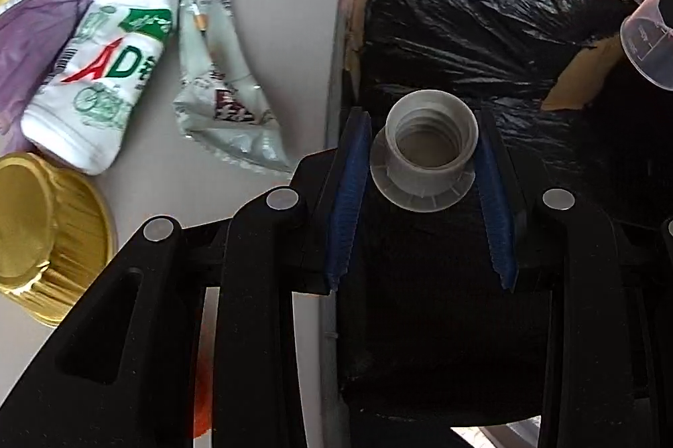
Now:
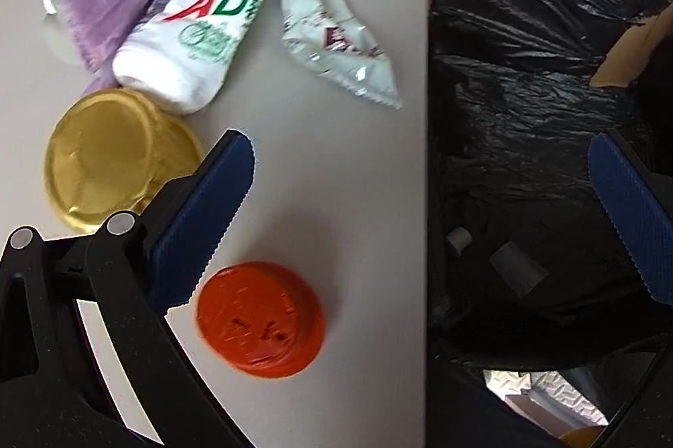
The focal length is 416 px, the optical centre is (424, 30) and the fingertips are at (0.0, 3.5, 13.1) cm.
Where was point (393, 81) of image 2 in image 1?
[281, 149]
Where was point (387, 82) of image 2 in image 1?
[275, 151]
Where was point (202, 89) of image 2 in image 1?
[98, 155]
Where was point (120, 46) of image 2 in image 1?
[25, 108]
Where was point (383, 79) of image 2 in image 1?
[271, 148]
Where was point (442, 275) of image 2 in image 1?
[363, 328]
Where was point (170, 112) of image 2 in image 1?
[77, 174]
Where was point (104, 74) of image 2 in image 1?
[16, 134]
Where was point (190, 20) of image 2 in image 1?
[85, 82]
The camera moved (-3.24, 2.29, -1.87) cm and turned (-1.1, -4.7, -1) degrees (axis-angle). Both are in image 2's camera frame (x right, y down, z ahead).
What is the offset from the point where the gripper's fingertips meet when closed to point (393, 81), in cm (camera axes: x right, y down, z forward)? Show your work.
In image 1: (281, 149)
Lens distortion: too large to triangulate
Depth by eye ≈ 18.5 cm
Right of the camera = (x - centre x) · depth / focal length = (393 - 424) · 18.5 / 416 = -1.4 cm
Down from the camera = (y - centre y) · depth / focal length = (81 - 30) · 18.5 / 416 = 2.3 cm
Offset = (right, down, depth) - fingertips = (-1.4, 2.3, 18.5) - (0.0, 3.5, 13.1) = (-1.4, -1.2, 5.4) cm
If I closed now, would that point be between the fingertips? no
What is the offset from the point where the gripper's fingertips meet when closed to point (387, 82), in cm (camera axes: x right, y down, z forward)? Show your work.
In image 1: (275, 151)
Lens distortion: too large to triangulate
Depth by eye ≈ 18.2 cm
Right of the camera = (x - centre x) · depth / focal length = (387 - 424) · 18.2 / 416 = -1.6 cm
Down from the camera = (y - centre y) · depth / focal length = (82 - 30) · 18.2 / 416 = 2.3 cm
Offset = (right, down, depth) - fingertips = (-1.6, 2.3, 18.2) - (0.0, 3.5, 13.1) = (-1.6, -1.2, 5.1) cm
If I closed now, would that point be between the fingertips? no
